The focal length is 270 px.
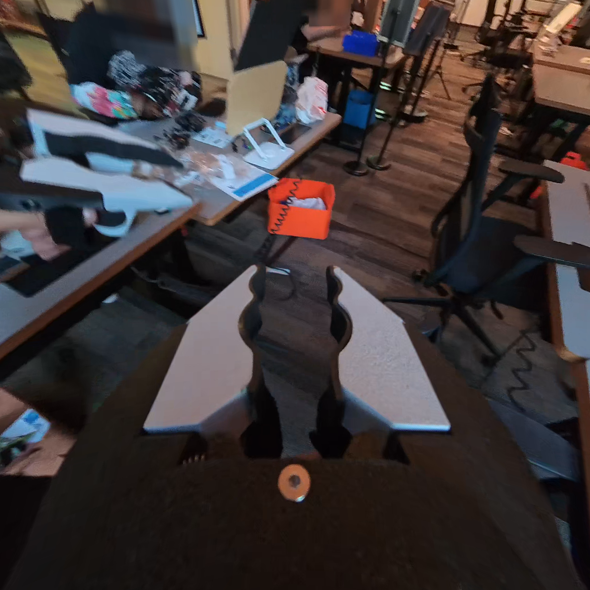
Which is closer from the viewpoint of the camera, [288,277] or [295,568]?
[295,568]

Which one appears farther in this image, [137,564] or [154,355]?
[154,355]

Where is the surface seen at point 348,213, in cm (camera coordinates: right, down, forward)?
(43.9, -66.2, 217.6)

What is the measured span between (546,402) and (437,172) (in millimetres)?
2265

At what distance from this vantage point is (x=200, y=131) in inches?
54.68

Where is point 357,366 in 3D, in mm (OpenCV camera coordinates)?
(18, 20, 77)

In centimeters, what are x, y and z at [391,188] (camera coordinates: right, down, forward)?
(89.0, -98.0, 245.9)

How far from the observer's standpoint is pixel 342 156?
109.02 inches

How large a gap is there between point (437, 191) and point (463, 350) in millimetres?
1665

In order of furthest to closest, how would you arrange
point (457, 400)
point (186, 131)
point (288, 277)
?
point (288, 277)
point (186, 131)
point (457, 400)

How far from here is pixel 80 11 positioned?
1177 millimetres

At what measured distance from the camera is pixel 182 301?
5.026ft

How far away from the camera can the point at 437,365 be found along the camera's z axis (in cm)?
7.7

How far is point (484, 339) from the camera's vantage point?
54.04 inches

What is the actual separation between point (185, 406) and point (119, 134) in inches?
9.70

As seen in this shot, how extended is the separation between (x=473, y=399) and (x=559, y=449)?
73.5 cm

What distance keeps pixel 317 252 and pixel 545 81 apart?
7.940 feet

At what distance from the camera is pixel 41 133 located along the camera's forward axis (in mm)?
190

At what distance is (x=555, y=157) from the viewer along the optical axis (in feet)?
6.920

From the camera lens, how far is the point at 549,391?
136.2 centimetres

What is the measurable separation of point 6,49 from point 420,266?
365.8 centimetres

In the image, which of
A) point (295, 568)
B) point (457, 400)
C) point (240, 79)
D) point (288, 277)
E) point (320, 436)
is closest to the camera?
point (295, 568)
